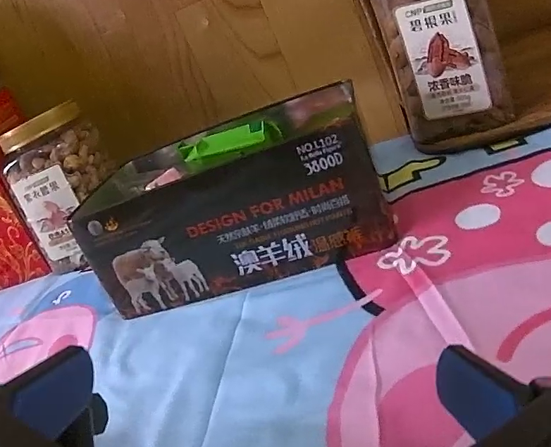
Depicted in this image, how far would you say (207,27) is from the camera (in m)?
0.518

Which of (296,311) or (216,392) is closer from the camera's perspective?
(216,392)

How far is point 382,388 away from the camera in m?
0.220

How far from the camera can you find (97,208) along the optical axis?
0.364 m

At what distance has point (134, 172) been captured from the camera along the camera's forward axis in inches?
17.21

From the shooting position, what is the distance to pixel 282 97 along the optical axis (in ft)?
1.792

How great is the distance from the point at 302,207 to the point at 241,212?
0.121 feet

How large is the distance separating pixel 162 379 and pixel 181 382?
1.5 cm

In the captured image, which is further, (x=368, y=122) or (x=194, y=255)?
(x=368, y=122)

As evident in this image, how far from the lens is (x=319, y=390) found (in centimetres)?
23.4

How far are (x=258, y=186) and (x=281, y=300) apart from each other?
69mm

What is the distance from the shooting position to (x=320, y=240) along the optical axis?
1.046ft

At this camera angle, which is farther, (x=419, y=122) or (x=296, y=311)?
(x=419, y=122)

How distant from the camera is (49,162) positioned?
1.521ft

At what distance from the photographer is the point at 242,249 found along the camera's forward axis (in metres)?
0.327

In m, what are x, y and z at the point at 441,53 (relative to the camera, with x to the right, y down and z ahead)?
(0.133, -0.136, 0.389)

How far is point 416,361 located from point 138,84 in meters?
0.452

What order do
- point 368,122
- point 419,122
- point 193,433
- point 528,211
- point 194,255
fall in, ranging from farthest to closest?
1. point 368,122
2. point 419,122
3. point 194,255
4. point 528,211
5. point 193,433

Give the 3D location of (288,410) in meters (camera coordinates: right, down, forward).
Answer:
(0.006, 0.086, 0.230)

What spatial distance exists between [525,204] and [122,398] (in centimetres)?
26.5

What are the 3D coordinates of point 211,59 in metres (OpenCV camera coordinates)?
(-0.068, -0.175, 0.536)

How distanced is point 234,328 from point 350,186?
0.107m

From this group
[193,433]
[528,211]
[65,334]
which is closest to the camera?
[193,433]
